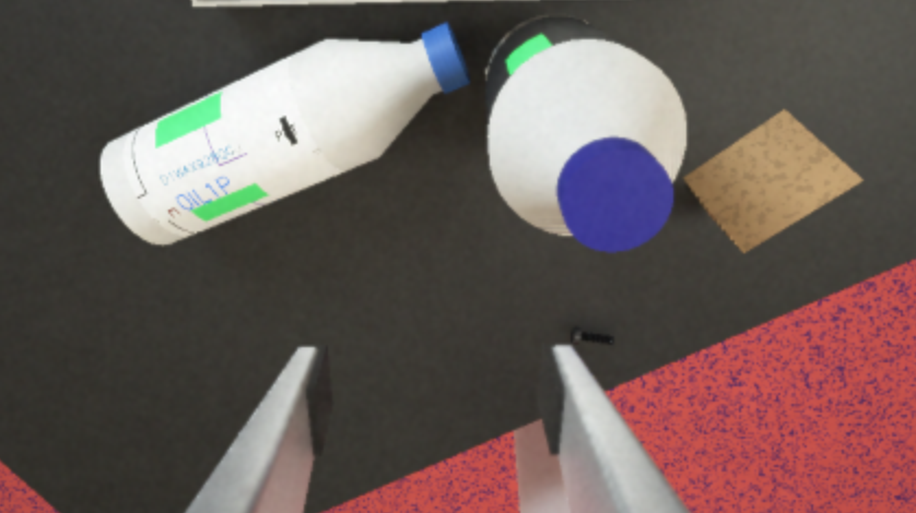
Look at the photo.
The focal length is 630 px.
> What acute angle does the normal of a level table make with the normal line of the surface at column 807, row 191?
63 degrees
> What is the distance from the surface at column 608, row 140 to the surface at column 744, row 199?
19cm
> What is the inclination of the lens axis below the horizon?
65 degrees
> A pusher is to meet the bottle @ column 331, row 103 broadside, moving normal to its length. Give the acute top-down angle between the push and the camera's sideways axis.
64 degrees
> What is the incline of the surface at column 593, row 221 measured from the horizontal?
0 degrees
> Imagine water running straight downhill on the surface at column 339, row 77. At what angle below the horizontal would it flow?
38 degrees
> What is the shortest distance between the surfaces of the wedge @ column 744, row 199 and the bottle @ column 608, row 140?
6cm
